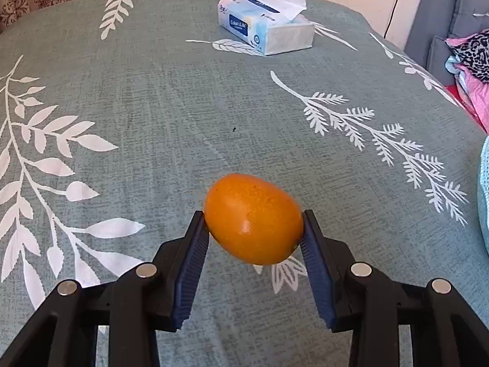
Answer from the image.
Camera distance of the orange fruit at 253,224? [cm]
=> 10.1
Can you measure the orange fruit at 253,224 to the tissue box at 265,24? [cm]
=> 29.2
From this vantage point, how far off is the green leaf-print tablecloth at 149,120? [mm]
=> 242
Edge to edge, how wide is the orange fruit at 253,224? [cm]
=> 4.4
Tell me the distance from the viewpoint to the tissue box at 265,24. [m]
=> 0.326
